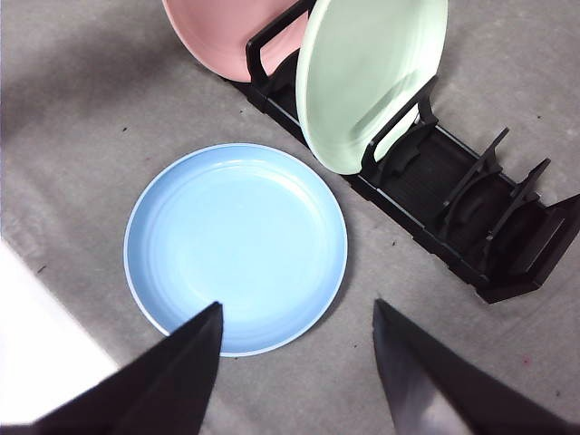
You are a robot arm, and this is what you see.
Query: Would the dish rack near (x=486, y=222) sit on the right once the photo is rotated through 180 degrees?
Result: no
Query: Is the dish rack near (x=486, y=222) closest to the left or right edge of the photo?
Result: right
